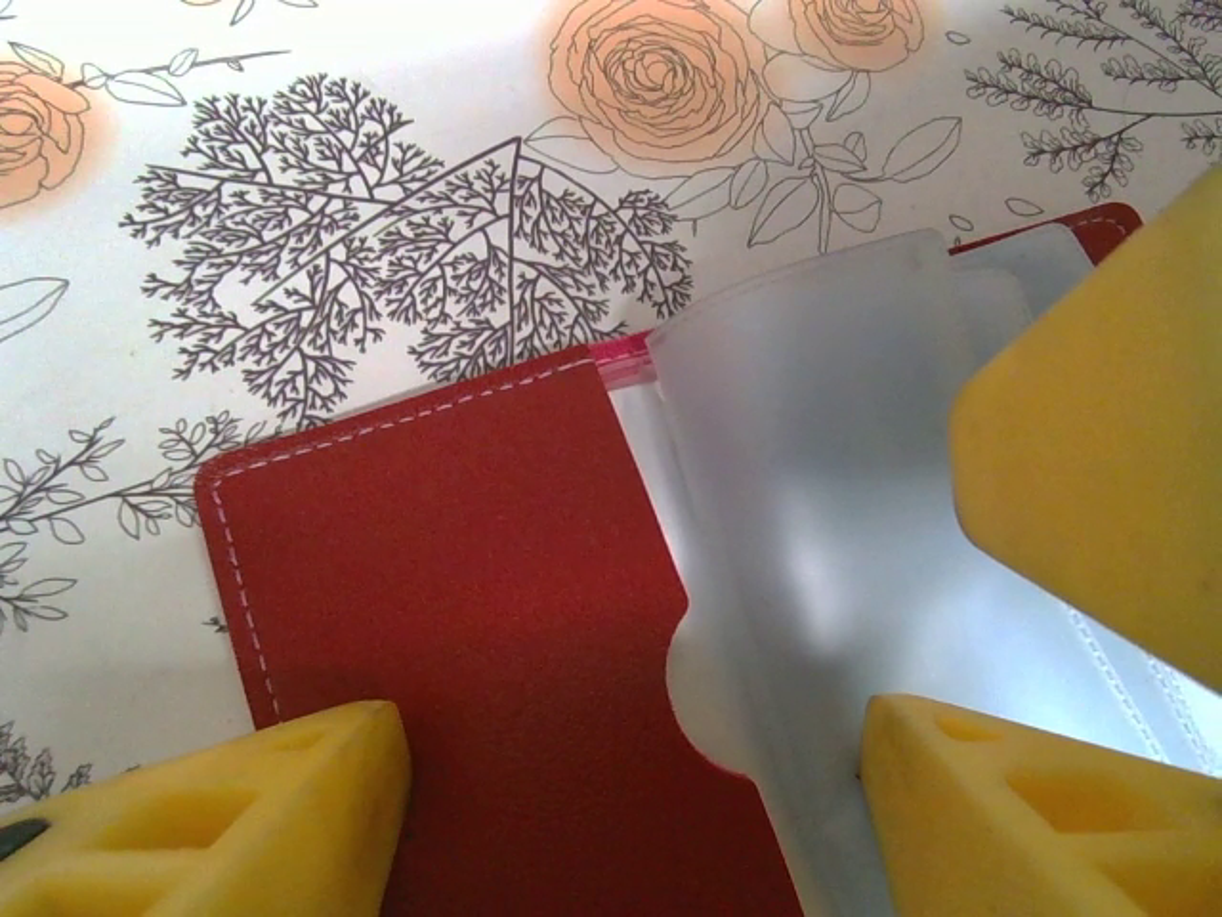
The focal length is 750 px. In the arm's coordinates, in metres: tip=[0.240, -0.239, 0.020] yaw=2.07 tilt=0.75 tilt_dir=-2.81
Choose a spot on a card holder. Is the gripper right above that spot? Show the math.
Card holder: pixel (459, 572)
Where the gripper would land: (624, 728)
Gap right in the picture ≈ -0.023 m
Gap up in the picture ≈ 0.021 m
Picture right, in the arm's axes = (cos(yaw), sin(yaw)) = (cos(2.07), sin(2.07)) = (-0.479, 0.878)
Picture up, in the arm's axes = (-sin(yaw), cos(yaw)) = (-0.878, -0.479)
Move = gap right * picture right + gap up * picture up = -0.023 * (-0.479, 0.878) + 0.021 * (-0.878, -0.479) = (-0.007, -0.030) m
New position = tip + move = (0.240, -0.239) + (-0.007, -0.030) = (0.233, -0.269) m
Length of the move = sqrt((-0.007)^2 + (-0.030)^2) = 0.031 m
Lined up (within 0.02 m)? 0.031 >= 0.02, so no
